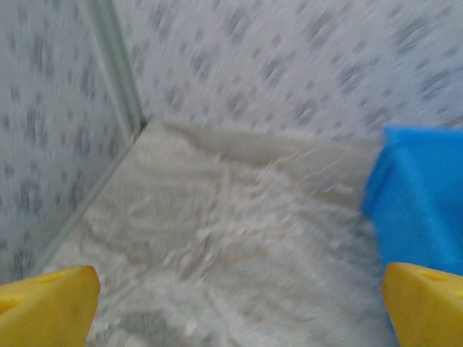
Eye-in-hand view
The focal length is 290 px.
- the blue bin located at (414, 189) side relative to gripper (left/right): Right.
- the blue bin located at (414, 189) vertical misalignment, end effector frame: Down: 5cm.
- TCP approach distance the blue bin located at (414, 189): 15cm.
